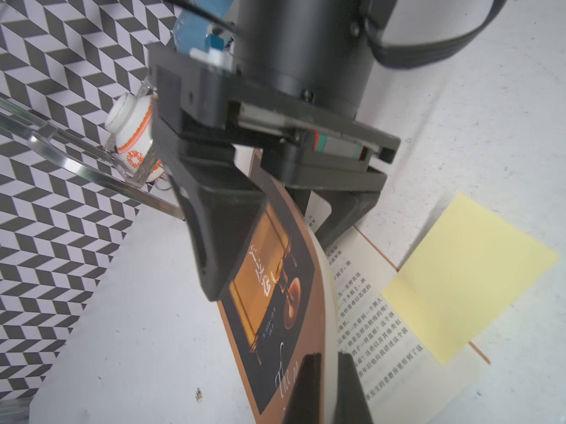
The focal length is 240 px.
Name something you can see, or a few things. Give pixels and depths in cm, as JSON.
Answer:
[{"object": "exposed printed page", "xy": [377, 325], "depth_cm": 15.1}]

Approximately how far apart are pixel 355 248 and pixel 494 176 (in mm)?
98

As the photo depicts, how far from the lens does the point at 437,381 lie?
124mm

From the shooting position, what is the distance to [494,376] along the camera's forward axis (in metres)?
0.112

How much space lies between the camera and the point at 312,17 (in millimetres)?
79

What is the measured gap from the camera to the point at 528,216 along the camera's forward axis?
0.125 m

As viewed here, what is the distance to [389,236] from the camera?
0.546ft

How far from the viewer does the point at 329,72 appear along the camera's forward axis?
8.6 centimetres

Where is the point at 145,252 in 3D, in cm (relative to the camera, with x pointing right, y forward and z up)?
(-23.3, 42.6, -6.6)

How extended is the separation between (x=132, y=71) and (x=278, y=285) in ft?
1.579

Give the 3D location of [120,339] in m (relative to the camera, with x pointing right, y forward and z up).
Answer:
(-0.248, 0.382, -0.184)

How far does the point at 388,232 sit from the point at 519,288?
0.246 ft

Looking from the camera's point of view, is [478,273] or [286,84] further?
[478,273]

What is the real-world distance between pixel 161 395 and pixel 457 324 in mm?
322

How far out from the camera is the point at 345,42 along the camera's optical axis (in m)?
0.084

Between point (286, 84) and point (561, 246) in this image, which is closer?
point (286, 84)

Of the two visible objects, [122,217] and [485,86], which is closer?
[485,86]

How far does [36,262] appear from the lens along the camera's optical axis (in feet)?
1.480
